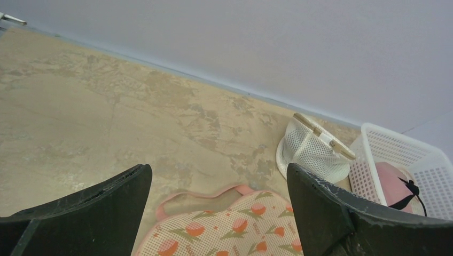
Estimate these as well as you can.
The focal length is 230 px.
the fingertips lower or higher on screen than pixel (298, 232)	higher
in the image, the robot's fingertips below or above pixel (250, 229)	above
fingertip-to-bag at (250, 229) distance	28 centimeters
